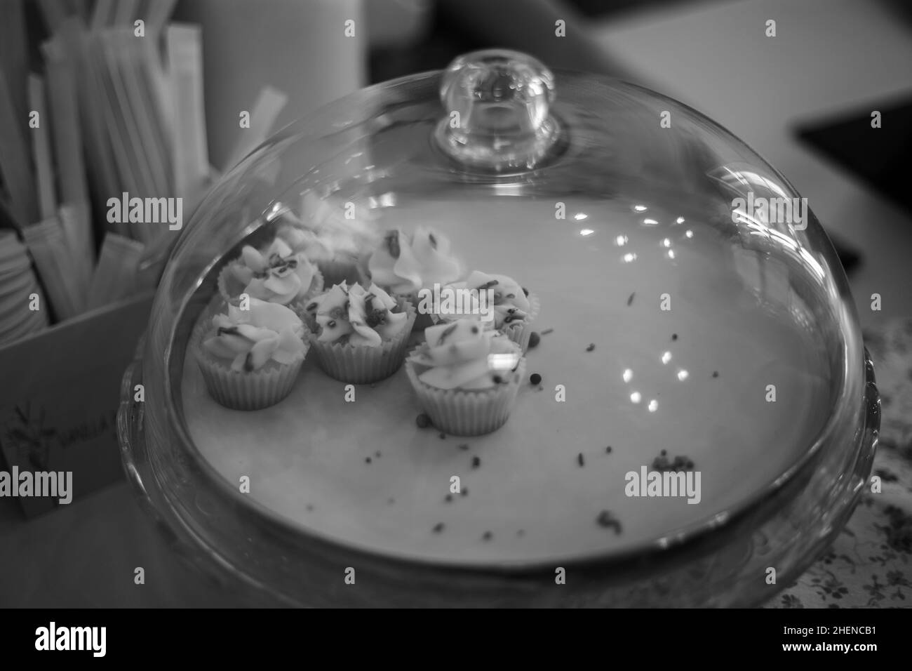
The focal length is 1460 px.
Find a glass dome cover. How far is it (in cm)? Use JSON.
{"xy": [534, 369], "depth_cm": 56.7}
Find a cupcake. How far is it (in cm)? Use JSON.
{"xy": [466, 377], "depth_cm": 54.7}
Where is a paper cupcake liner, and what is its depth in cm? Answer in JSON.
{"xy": [467, 403], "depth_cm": 54.3}
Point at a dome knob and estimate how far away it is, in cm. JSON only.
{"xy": [497, 111], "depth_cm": 57.5}
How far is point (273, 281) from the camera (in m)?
0.59
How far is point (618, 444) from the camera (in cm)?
53.6
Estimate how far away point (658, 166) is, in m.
0.60
